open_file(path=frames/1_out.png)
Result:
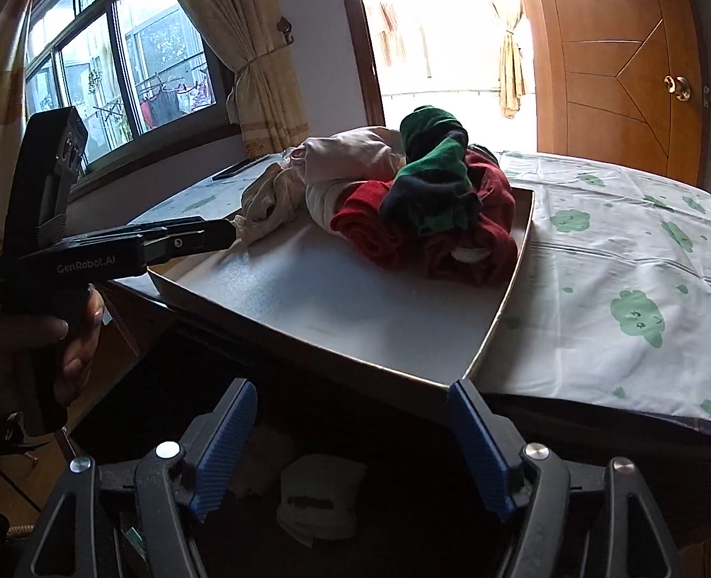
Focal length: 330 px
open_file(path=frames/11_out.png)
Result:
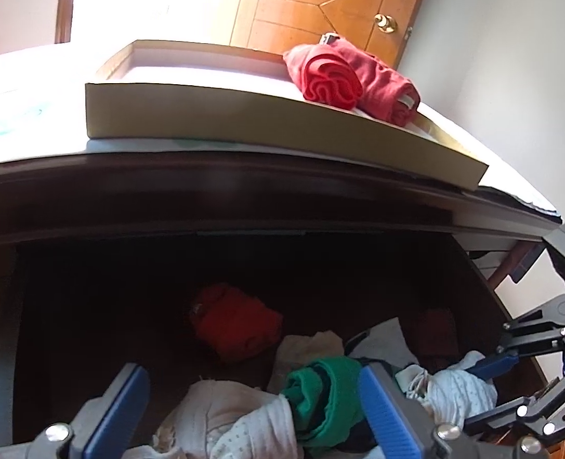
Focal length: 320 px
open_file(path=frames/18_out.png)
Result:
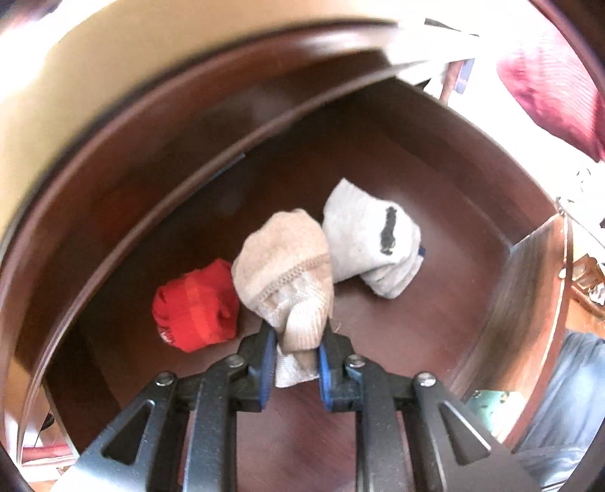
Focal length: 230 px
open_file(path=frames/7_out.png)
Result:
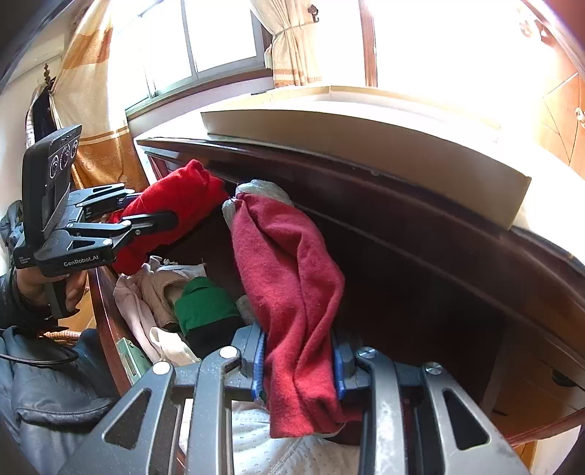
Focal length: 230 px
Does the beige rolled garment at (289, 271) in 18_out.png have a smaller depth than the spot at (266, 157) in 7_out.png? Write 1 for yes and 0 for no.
1
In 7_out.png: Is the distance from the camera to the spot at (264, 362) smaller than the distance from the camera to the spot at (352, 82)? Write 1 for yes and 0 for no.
1
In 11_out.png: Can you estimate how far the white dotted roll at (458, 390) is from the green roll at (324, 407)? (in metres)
0.110 meters
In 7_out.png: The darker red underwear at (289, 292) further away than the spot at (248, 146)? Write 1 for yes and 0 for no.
0
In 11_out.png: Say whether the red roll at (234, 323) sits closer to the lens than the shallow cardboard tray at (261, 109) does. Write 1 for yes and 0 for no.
0
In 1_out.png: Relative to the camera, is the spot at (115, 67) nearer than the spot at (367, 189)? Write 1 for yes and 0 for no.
0
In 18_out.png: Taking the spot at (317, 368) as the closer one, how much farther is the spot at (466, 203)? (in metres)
0.110 meters
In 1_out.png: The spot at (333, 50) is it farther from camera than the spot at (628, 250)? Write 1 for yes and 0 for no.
1
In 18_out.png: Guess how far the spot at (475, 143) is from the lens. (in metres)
0.155 meters
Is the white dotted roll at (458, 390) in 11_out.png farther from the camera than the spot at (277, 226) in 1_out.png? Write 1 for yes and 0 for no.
0
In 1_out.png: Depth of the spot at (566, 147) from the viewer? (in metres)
1.037 meters
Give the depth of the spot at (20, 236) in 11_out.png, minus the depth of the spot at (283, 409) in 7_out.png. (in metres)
0.069 meters
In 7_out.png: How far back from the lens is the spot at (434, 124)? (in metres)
0.218 meters
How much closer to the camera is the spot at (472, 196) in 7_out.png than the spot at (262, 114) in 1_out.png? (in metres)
1.000 meters
